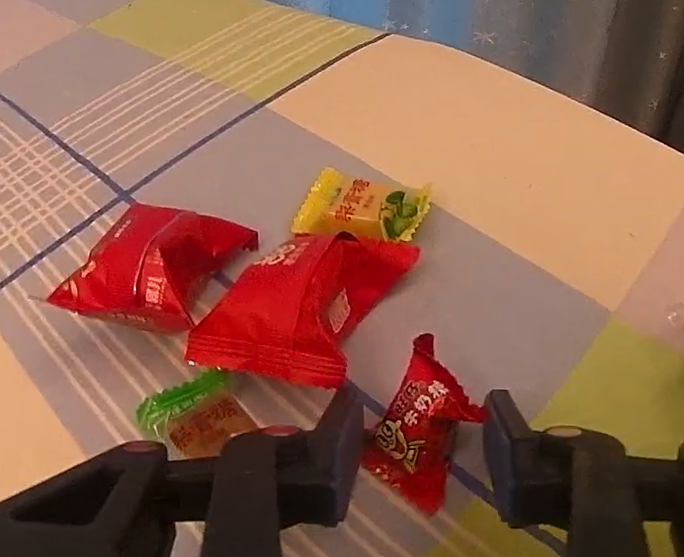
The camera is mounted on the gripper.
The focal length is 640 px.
<question>How far into the scene is the spot at (267, 86), counting from the camera?</question>
<answer>About 292mm</answer>
<question>How far away from the viewer does the spot at (654, 159) sit?</question>
<answer>About 242mm</answer>
<question>Where along the depth axis is the spot at (399, 146), counting from the camera?</question>
<answer>About 256mm</answer>
